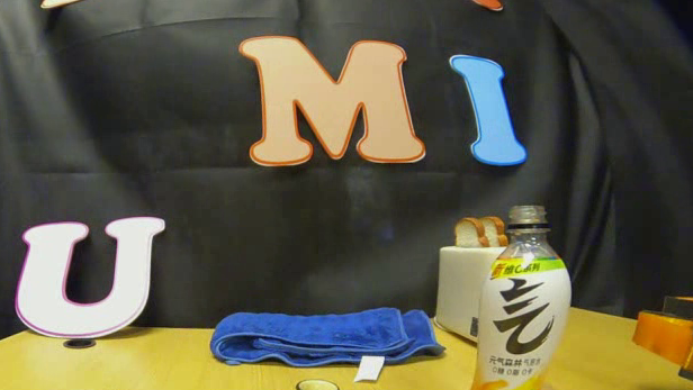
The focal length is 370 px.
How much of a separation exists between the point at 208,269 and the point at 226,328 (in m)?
0.177

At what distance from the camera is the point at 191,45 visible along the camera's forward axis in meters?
0.654

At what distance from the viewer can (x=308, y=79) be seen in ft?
2.242

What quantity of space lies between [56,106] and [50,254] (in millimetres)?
375

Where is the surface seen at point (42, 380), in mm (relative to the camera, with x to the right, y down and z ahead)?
(-309, 229, 232)

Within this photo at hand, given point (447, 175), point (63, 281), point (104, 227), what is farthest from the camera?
point (447, 175)

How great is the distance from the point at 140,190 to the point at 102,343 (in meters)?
0.339

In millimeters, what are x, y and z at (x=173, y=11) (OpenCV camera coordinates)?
(-337, -495, 662)

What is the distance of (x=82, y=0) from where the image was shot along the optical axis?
2.035ft

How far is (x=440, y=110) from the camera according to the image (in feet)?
2.401

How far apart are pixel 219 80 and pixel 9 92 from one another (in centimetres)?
48.2

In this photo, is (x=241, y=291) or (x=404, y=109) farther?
(x=404, y=109)

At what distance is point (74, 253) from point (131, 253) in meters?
0.120

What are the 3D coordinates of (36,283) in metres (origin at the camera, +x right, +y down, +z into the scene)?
(-0.520, 0.167, 0.428)

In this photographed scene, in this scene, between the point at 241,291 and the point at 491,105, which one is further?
the point at 491,105

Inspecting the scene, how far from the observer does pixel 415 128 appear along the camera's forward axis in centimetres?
71.7

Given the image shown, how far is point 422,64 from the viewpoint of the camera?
0.743 meters

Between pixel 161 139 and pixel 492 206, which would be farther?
pixel 492 206

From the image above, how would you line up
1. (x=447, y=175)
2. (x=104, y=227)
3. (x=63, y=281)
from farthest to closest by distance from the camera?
(x=447, y=175) > (x=104, y=227) > (x=63, y=281)

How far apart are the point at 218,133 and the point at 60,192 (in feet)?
1.144

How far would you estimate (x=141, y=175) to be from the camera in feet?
1.987

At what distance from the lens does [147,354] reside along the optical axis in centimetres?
39.6

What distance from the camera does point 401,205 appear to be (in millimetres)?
696
